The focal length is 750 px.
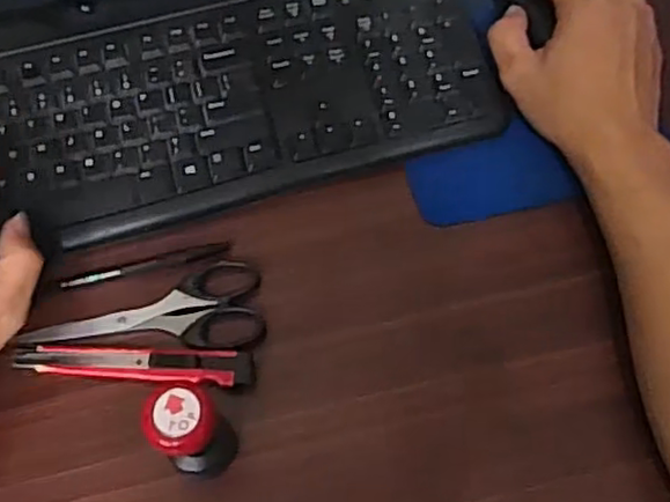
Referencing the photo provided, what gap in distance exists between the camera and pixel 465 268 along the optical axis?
475mm

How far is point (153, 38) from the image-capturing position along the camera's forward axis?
1.695 ft

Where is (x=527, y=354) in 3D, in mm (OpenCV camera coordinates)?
(113, 61, 449)

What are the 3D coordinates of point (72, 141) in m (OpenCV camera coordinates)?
(-0.173, -0.072, 0.488)

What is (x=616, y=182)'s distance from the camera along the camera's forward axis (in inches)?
17.64

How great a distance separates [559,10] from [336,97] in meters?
0.150

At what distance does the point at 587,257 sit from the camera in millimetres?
464

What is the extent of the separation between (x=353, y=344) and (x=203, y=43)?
0.759ft

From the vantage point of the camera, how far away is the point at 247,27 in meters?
0.521

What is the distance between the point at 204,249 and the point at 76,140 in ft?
0.373

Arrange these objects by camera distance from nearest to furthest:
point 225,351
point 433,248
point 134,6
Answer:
point 225,351 → point 433,248 → point 134,6

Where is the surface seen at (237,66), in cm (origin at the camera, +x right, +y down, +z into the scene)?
(-6.6, -12.6, 51.0)

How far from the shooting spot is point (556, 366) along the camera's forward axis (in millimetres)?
442

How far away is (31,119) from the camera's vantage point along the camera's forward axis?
0.494 m

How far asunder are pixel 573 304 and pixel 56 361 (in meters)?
0.310

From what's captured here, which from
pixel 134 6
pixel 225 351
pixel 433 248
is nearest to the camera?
pixel 225 351

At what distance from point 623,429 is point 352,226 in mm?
197

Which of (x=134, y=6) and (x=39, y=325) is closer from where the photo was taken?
(x=39, y=325)

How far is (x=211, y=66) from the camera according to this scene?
0.510m

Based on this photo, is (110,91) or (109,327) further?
(110,91)

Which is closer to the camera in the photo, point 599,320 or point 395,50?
point 599,320

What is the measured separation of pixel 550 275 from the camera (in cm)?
46.2

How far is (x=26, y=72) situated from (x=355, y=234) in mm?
253
